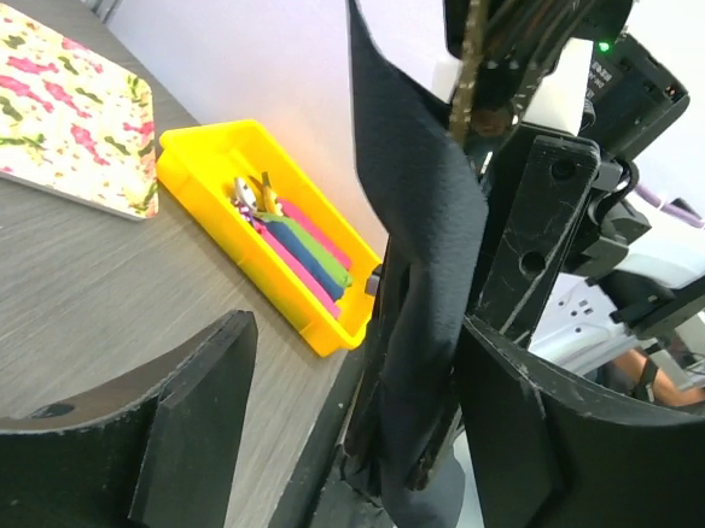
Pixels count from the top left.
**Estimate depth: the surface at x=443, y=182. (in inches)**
4.0 in.

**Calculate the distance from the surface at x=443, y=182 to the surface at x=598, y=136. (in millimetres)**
157 mm.

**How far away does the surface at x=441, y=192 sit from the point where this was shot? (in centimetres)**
10.2 cm.

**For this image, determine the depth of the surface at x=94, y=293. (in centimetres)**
46.6 cm.

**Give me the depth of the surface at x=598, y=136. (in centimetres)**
21.8 cm.

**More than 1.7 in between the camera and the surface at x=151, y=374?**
Yes.

